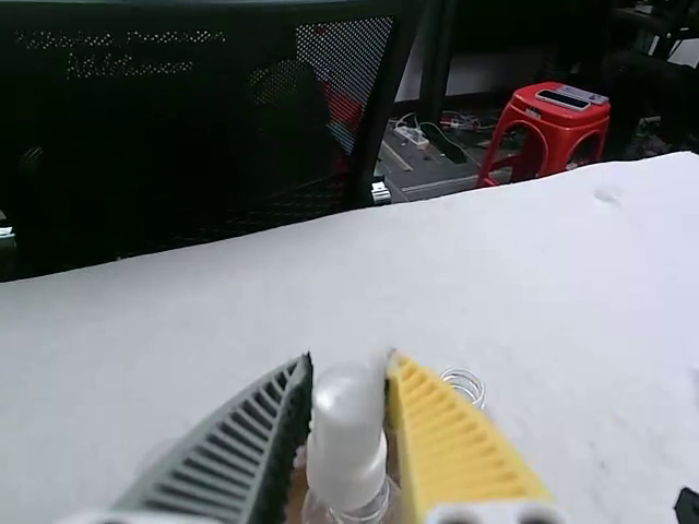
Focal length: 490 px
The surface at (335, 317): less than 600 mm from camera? yes
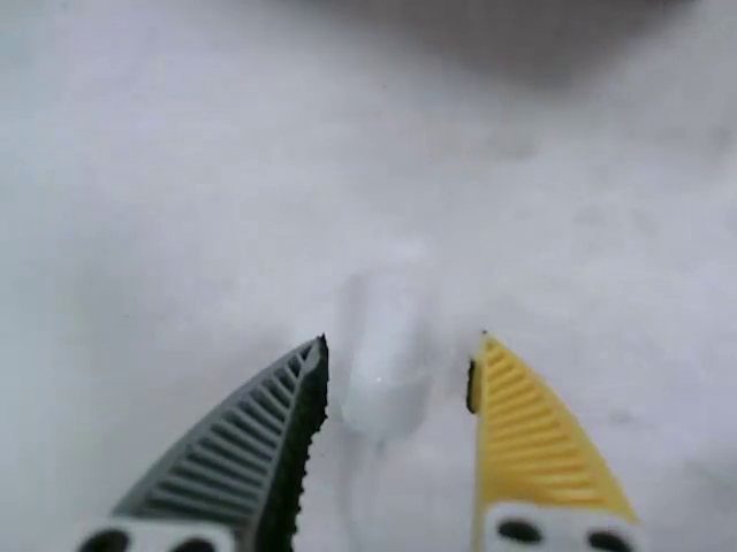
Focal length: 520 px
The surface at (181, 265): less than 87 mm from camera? no
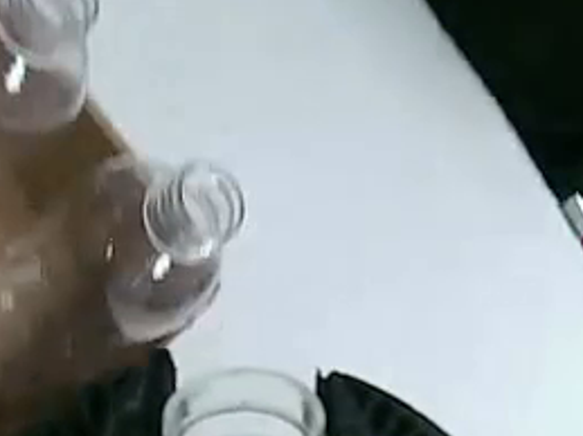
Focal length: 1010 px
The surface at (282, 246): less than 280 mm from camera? no
